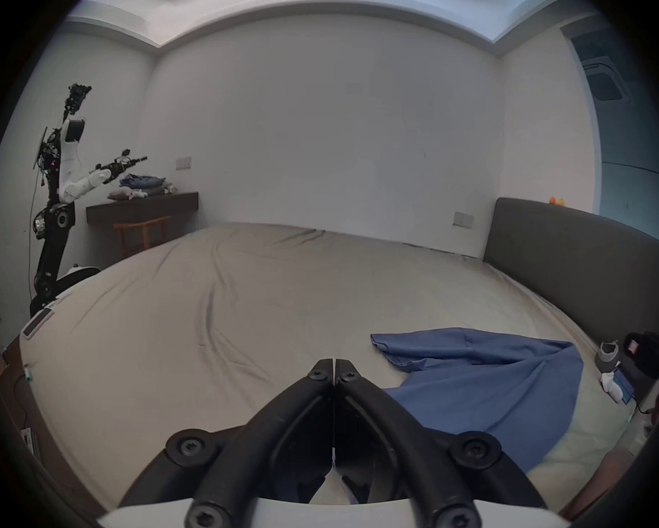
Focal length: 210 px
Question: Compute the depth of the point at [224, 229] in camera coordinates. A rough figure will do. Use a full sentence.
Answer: In this image, the depth of the point at [224, 229] is roughly 118 centimetres.

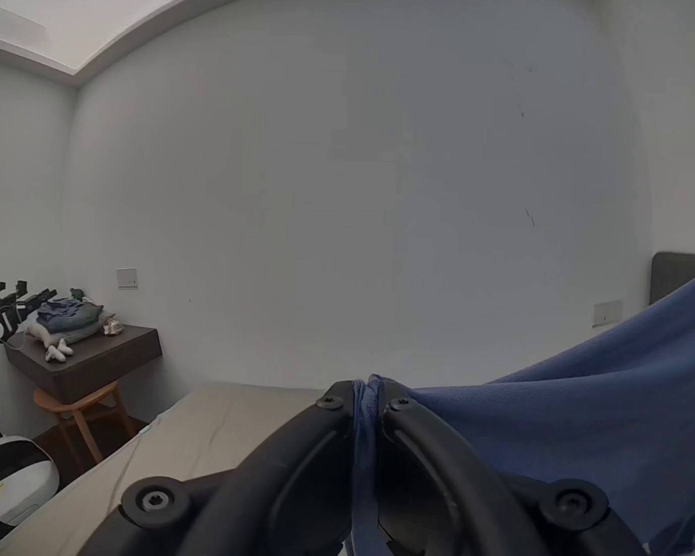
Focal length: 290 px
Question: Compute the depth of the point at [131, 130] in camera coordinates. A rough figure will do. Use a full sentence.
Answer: In this image, the depth of the point at [131, 130] is roughly 107 centimetres.

